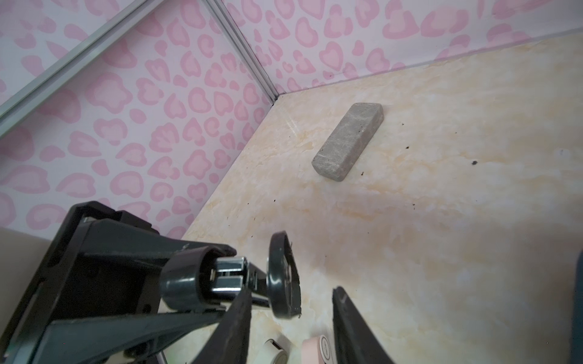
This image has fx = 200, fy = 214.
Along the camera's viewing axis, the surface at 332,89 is 0.576m out.
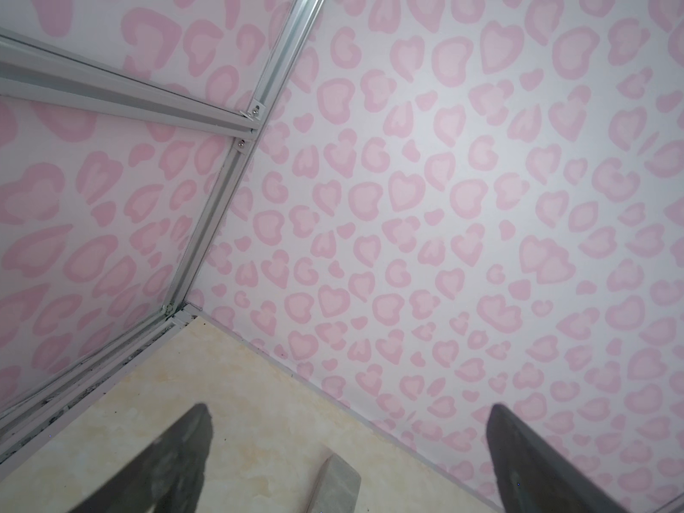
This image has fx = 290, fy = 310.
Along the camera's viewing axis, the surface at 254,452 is 0.477m out.
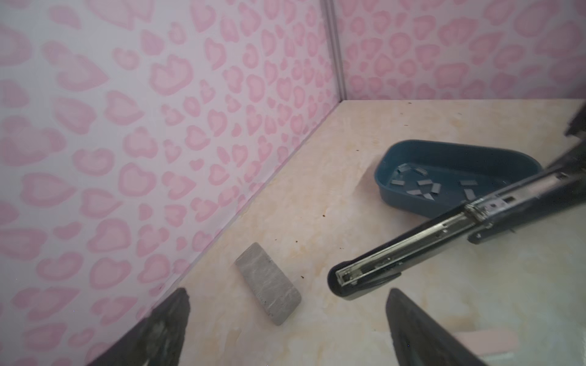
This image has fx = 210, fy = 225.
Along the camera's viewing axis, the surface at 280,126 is 0.712m out.
